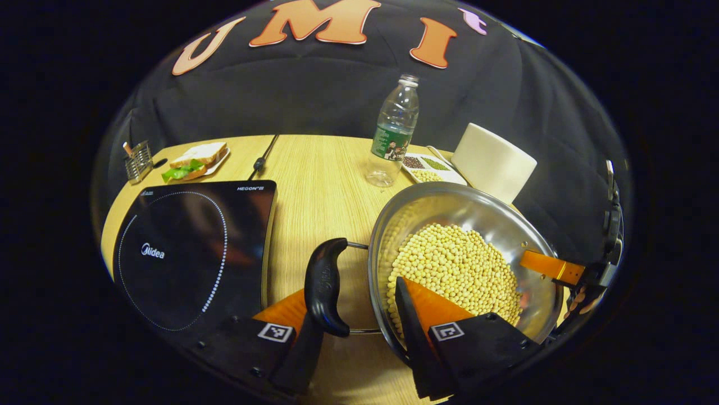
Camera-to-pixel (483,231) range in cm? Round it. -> Around 23 centimetres
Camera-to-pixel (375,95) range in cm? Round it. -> Around 47 centimetres
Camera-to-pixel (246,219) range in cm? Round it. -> Around 16 centimetres
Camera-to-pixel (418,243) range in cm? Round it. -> Around 21 centimetres
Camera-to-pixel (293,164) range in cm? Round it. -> Around 35 centimetres
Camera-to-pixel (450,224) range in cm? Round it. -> Around 24 centimetres
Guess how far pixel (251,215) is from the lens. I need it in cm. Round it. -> Around 17 centimetres
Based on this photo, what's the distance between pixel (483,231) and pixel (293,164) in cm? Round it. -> Around 38 centimetres
